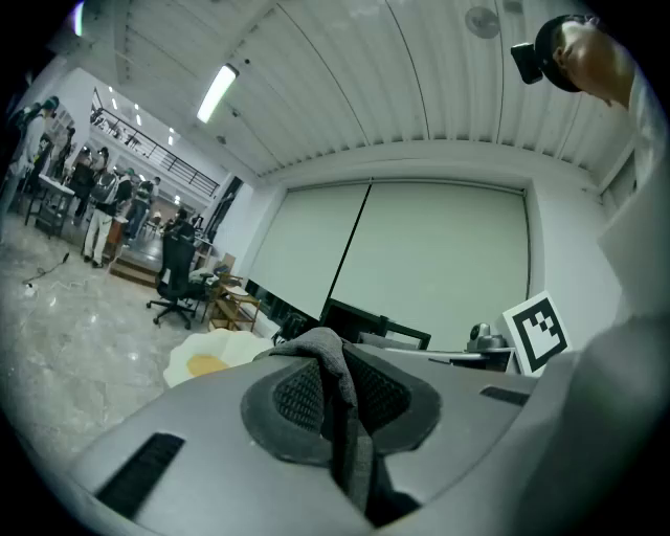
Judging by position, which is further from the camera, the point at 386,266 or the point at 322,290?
the point at 322,290

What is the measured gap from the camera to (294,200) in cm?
253.3

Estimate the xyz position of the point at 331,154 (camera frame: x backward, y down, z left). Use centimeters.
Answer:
(-197.6, -161.4, 8.7)

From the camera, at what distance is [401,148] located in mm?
1421

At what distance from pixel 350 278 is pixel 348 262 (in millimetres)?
187

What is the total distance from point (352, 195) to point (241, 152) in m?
2.458

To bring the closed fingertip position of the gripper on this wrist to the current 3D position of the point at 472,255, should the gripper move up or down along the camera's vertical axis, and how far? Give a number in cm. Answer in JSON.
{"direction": "up", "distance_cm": 14.7}

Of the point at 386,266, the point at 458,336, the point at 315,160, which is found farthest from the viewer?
the point at 315,160

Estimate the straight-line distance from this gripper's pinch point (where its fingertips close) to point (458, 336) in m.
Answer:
1.344

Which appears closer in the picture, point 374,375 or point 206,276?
point 374,375

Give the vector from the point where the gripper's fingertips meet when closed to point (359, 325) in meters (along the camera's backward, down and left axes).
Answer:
(-0.744, 0.274, -0.117)

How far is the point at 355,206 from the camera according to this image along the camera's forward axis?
183.1 cm

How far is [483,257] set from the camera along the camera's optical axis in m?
1.035

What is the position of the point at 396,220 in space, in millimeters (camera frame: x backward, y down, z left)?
(-1527, -480, -602)

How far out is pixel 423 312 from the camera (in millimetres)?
1164

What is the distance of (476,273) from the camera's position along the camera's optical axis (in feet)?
3.384

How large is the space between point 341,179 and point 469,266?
1879 mm

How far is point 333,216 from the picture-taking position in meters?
1.959

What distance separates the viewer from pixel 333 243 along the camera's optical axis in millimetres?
1811

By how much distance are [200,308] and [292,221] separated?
204.7 centimetres

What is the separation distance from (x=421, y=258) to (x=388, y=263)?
0.974 ft

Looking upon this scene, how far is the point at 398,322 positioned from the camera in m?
1.232

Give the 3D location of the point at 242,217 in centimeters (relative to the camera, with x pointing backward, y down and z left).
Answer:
(-302.6, -107.9, 205.0)

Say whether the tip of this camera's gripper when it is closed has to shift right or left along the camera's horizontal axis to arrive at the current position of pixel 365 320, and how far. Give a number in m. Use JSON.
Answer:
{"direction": "right", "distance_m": 0.150}

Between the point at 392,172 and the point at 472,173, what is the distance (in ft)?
2.841

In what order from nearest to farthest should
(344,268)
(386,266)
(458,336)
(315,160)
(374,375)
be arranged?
(374,375)
(458,336)
(386,266)
(344,268)
(315,160)

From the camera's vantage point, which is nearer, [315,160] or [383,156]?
[383,156]
